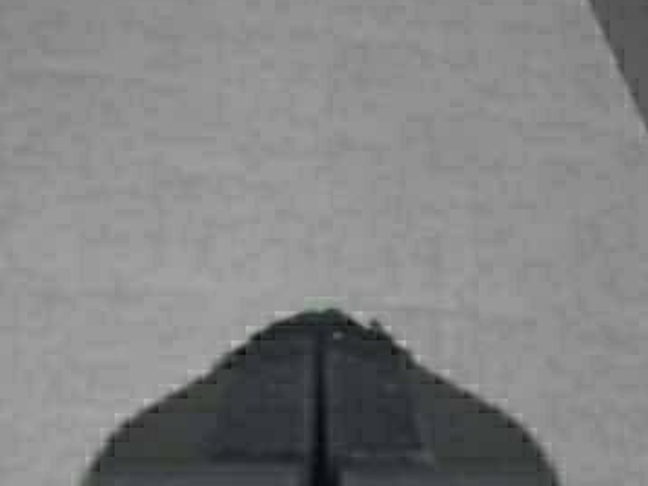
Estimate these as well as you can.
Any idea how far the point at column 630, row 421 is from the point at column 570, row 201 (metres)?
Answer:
0.56 metres
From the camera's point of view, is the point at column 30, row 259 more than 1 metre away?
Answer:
yes
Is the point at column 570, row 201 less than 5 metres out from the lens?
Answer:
yes
